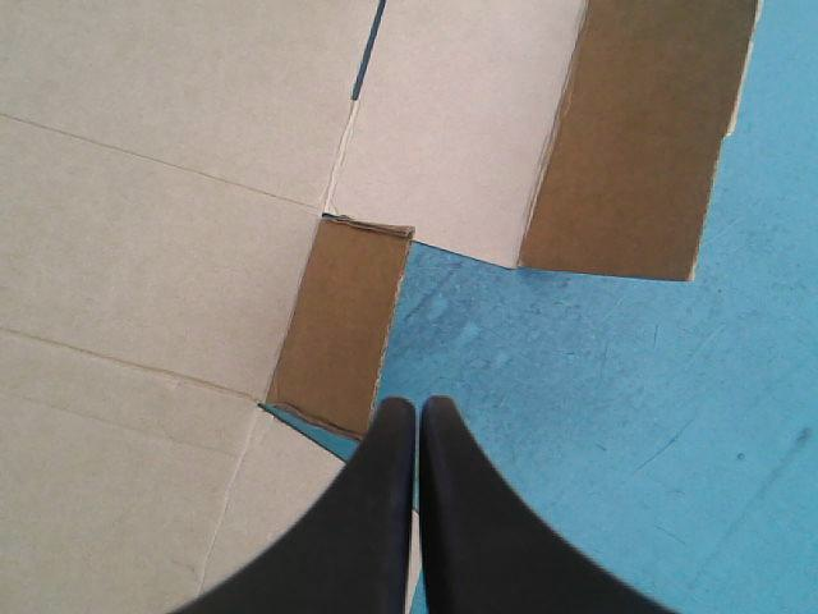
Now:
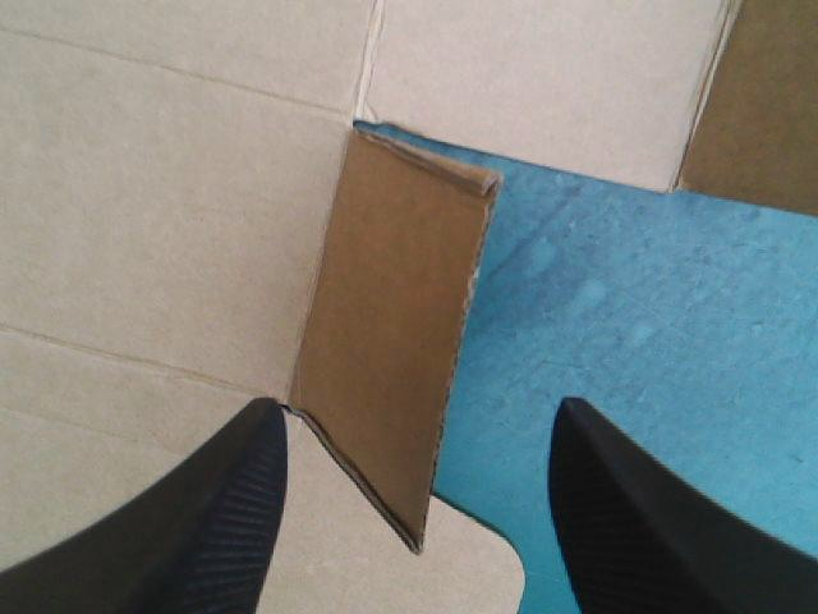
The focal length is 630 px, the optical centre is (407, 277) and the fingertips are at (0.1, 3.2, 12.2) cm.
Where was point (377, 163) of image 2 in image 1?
[341, 233]
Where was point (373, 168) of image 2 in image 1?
[338, 237]
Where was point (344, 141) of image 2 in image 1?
[316, 226]
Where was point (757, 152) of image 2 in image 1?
[557, 240]
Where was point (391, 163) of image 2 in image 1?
[350, 232]
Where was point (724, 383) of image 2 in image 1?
[553, 393]
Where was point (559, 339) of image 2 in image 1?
[450, 362]
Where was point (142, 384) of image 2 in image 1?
[159, 389]
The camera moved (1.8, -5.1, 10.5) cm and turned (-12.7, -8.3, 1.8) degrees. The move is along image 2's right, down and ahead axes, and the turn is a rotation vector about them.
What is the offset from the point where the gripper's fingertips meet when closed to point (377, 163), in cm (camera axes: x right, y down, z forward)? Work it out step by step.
Match in image 1: (341, 233)
Lens distortion: small
Corrected for the turn = (341, 233) rotated by (12.7, 8.3, -1.8) degrees = (428, 89)
Shift in y = 89 - 163 = -74 px
Pixels from centre = 89 - 277 = -188 px
Depth = (focal length * move down - pixels from centre * move ahead) / shift = (630 * (-5.1) - (-188) * 10.5) / (-74) = (-3213 - (-1974)) / (-74) = -1239 / (-74) = 16.7 cm
Right of the camera = (x - centre x) * depth / focal length = (377 - 407) * 16.7 / 630 = -0.8 cm
Down from the camera = (y - centre y) * depth / focal length = (163 - 277) * 16.7 / 630 = -3.0 cm
From the fingertips = (right, down, depth) - fingertips = (-0.8, -3.0, 16.7) - (0.1, 3.2, 12.2) = (-0.9, -6.2, 4.5) cm
Between the fingers? no
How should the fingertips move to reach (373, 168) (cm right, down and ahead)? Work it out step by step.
Match in image 1: (338, 237)
Lens distortion: small
Corrected for the turn = (338, 237) rotated by (12.7, 8.3, -1.8) degrees = (425, 94)
Shift in y = 94 - 168 = -74 px
Pixels from centre = 94 - 277 = -183 px
Depth = (focal length * move down - pixels from centre * move ahead) / shift = (630 * (-5.1) - (-183) * 10.5) / (-74) = (-3213 - (-1921.5)) / (-74) = -1291.5 / (-74) = 17.5 cm
Right of the camera = (x - centre x) * depth / focal length = (373 - 407) * 17.5 / 630 = -0.9 cm
Down from the camera = (y - centre y) * depth / focal length = (168 - 277) * 17.5 / 630 = -3.0 cm
From the fingertips = (right, down, depth) - fingertips = (-0.9, -3.0, 17.5) - (0.1, 3.2, 12.2) = (-1.0, -6.2, 5.3) cm
Between the fingers? no
